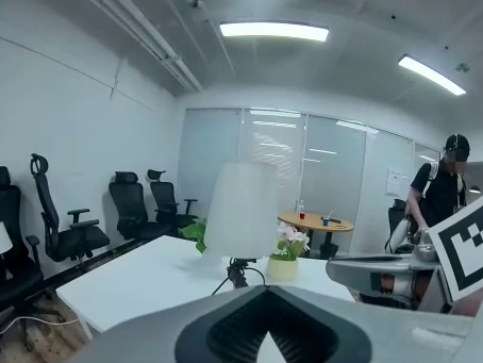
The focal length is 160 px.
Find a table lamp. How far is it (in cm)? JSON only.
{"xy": [239, 212], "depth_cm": 26.5}
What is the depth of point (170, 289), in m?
0.413
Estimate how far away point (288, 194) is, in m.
2.573
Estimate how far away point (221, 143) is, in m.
2.565
